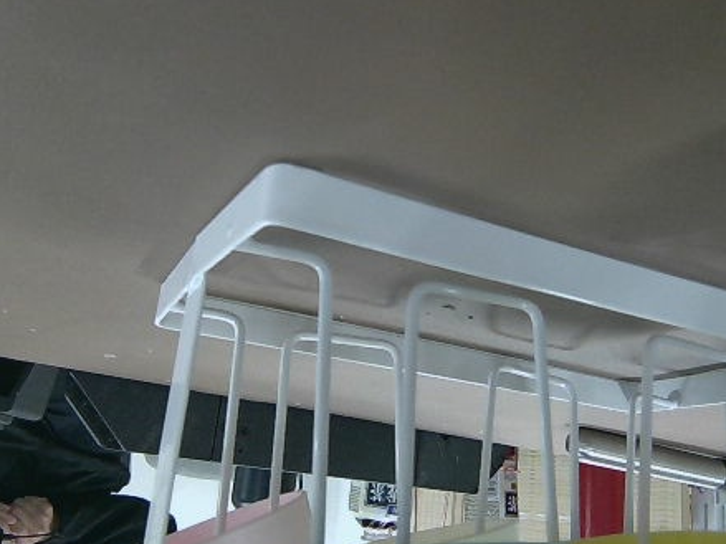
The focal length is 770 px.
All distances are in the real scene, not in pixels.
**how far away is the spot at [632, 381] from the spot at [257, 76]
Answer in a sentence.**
Taking depth into account, the spot at [257, 76] and the spot at [632, 381] are 27.6 cm apart.

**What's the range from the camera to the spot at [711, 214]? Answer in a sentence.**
The spot at [711, 214] has a depth from the camera of 17.0 cm.

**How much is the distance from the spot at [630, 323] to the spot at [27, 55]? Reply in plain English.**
Straight-line distance, the spot at [630, 323] to the spot at [27, 55]: 20.4 cm.

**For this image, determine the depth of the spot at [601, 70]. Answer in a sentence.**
In camera coordinates, the spot at [601, 70] has a depth of 12.2 cm.

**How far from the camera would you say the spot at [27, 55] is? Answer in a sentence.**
In this image, the depth of the spot at [27, 55] is roughly 13.8 cm.

